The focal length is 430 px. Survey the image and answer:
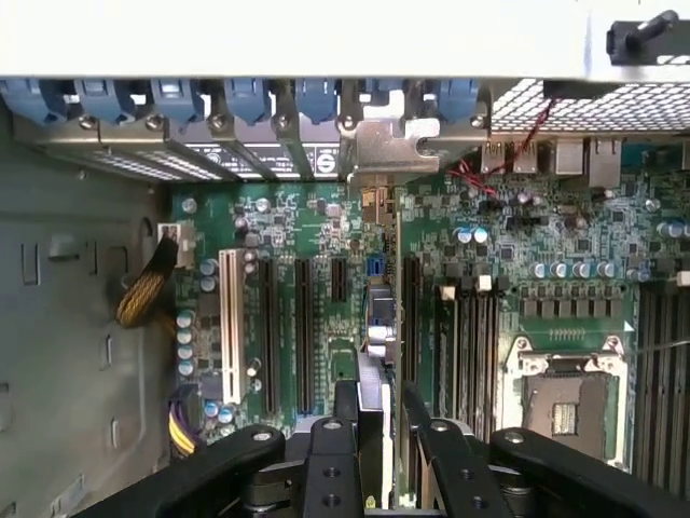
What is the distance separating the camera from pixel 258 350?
24.8 centimetres

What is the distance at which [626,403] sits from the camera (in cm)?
25.6

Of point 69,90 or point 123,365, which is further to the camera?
point 123,365

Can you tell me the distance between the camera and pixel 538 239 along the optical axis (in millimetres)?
247

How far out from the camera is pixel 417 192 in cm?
24.4

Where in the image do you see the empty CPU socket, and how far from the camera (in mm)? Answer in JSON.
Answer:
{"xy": [566, 395], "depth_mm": 252}

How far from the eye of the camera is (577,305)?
24.3 centimetres

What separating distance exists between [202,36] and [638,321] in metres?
0.28

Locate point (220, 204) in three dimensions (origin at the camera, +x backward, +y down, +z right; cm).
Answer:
(-24.3, -3.4, -7.1)

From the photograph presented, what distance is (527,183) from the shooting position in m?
0.24

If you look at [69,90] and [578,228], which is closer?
[69,90]

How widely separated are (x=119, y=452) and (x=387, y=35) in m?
0.21

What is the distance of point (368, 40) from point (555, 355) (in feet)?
0.72

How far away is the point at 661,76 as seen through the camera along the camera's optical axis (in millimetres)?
95

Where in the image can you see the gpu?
[377, 323]

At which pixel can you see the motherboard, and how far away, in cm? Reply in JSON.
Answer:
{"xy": [290, 216], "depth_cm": 24.4}

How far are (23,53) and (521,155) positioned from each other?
0.21m

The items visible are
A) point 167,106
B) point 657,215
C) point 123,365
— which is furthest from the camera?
point 657,215

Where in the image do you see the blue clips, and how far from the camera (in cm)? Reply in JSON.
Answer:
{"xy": [249, 96], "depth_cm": 11.9}

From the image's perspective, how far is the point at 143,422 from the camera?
22.1 cm

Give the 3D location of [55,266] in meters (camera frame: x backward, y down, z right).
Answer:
(-0.154, 0.001, -0.106)
